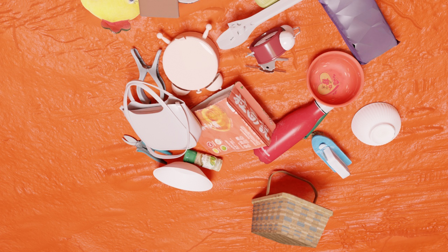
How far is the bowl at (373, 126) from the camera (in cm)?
81.2
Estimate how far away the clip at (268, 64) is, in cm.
75.9
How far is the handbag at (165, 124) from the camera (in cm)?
80.1
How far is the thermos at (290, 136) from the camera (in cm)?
82.6
